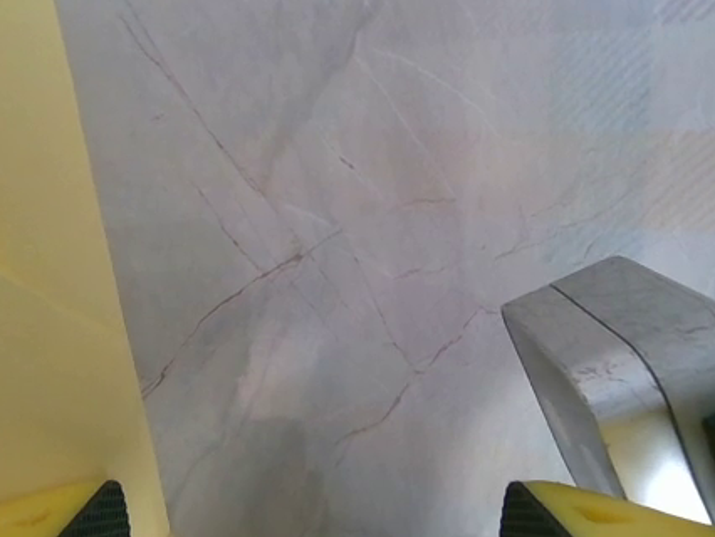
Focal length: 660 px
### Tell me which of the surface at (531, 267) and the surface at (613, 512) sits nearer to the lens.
The surface at (613, 512) sits closer.

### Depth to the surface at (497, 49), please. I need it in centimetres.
Roughly 18.4 cm from the viewpoint.

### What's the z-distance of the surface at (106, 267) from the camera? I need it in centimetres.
I'd estimate 9.3 cm.

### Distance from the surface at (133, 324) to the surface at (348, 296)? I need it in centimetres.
roughly 5.4 cm

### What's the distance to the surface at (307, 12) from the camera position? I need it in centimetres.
Maybe 12.1 cm.

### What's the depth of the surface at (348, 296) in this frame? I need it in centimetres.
I'd say 14.1 cm.

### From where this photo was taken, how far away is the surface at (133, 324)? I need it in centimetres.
I'd estimate 9.8 cm.

